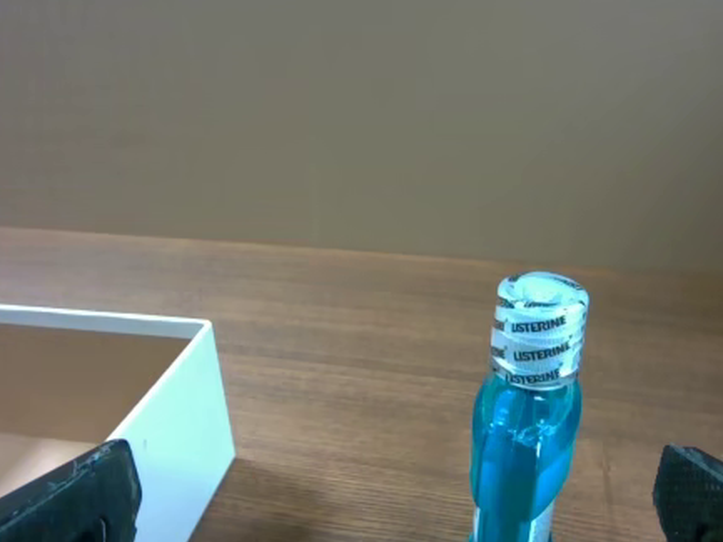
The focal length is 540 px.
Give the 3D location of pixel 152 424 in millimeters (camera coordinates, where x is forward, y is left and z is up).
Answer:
(255, 94, -70)

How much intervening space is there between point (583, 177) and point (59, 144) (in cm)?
60.9

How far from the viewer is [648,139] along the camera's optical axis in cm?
51.4

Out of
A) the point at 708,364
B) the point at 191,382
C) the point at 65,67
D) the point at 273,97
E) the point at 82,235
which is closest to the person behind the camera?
the point at 191,382

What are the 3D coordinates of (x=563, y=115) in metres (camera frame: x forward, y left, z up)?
(0.524, -0.202, 0.155)

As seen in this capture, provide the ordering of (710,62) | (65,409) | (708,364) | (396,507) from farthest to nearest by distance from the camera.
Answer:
(710,62)
(708,364)
(65,409)
(396,507)

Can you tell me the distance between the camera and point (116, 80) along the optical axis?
0.62 metres

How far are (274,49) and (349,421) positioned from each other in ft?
1.27

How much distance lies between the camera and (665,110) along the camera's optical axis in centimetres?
49.9

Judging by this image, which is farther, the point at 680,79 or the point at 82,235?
the point at 82,235

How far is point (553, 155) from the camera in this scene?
54.5 cm

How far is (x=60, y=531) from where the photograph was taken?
0.254 feet

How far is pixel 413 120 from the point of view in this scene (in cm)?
56.3

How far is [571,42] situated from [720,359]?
31.4 centimetres

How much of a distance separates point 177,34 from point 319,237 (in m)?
0.26

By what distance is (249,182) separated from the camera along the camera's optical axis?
0.64m

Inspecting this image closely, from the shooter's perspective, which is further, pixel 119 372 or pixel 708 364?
pixel 708 364

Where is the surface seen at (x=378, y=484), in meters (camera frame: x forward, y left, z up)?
(0.330, -0.011, -0.130)

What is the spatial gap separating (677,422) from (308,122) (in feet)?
1.48

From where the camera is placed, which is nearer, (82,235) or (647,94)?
(647,94)

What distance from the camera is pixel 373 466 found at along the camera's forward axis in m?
0.34

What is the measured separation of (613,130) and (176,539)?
502 millimetres

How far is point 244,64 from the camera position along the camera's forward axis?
579 millimetres
